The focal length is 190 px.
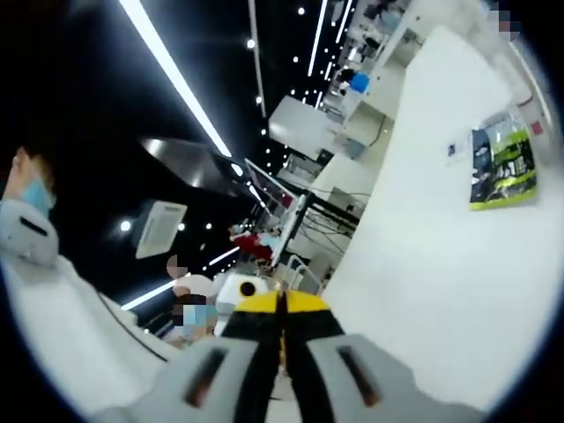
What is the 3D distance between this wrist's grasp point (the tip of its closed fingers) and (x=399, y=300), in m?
0.20

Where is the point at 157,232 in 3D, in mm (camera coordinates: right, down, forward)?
(-1932, 347, 2344)

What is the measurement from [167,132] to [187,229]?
2388 mm

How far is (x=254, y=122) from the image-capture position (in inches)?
159.47

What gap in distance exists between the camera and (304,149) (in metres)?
4.74

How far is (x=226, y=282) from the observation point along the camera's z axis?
23.5 centimetres

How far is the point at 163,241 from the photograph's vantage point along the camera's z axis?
2.60 metres

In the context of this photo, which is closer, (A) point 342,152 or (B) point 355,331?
(B) point 355,331

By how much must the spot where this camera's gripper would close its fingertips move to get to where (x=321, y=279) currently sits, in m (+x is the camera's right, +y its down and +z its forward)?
(0.285, 0.495, 1.229)

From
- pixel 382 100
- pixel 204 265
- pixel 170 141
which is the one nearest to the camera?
pixel 170 141

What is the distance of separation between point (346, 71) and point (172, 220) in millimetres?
5175

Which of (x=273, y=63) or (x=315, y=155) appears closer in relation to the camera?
(x=273, y=63)

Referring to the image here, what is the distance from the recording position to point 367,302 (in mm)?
280

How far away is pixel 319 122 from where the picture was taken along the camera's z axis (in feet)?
13.89

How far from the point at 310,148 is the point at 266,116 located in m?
1.42

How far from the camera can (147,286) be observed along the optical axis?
9.745 ft

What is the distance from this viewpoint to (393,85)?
67.43 inches

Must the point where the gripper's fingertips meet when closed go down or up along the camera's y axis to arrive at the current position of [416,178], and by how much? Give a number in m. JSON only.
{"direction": "up", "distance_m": 0.121}

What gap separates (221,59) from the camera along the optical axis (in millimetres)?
1978

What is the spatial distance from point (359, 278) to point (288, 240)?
0.995ft

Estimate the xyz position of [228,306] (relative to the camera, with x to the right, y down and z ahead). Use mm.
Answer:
(-71, 125, 209)

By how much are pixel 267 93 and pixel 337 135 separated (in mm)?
1924

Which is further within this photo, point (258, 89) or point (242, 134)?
point (242, 134)

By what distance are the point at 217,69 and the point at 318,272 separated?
3.02 meters

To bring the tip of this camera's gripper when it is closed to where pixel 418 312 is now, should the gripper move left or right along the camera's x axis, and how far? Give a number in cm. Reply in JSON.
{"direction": "right", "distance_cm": 15.9}

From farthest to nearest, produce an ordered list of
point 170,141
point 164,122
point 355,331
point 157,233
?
point 157,233 → point 164,122 → point 170,141 → point 355,331

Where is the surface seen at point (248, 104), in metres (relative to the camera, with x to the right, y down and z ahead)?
(-0.740, -2.209, 3.382)
